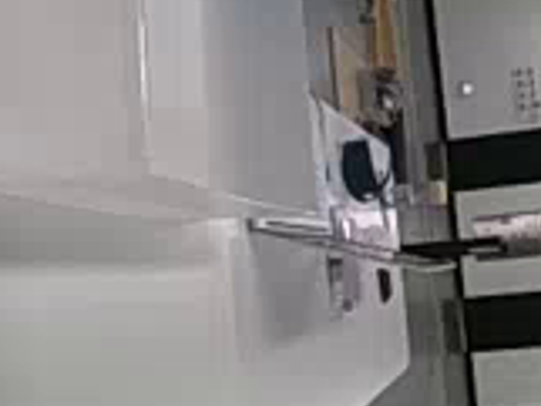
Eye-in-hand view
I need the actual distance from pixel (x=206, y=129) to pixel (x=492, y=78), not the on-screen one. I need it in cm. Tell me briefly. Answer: approx 1008.0 cm
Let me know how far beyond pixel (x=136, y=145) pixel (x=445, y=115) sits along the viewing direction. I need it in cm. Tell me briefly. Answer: 992.4 cm farther.
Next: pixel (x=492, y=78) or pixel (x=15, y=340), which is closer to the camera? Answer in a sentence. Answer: Pixel (x=15, y=340) is the nearer one.
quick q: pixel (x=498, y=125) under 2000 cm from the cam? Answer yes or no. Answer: yes
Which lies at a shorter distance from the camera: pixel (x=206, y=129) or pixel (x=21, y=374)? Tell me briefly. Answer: Should be pixel (x=21, y=374).
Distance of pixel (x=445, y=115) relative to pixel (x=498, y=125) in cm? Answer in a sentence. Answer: That's roughly 78.6 cm.
